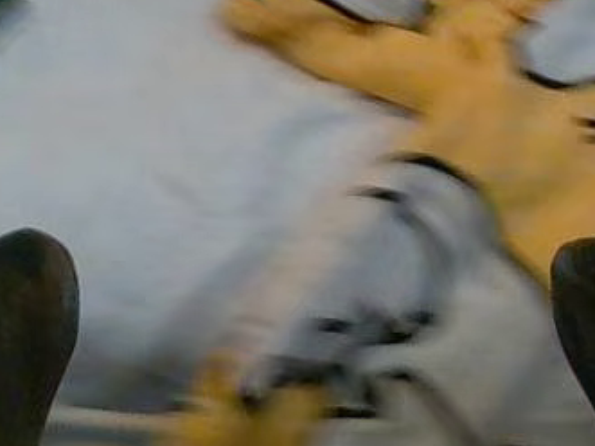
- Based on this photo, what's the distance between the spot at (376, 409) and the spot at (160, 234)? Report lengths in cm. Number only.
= 12.9
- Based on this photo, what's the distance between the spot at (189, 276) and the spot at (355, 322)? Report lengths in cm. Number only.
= 7.9
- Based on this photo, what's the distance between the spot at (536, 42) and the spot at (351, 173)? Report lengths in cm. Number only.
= 11.9
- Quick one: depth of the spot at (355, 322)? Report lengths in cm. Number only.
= 32.8
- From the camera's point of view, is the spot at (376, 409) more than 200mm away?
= yep
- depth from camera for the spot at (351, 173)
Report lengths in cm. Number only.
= 39.6
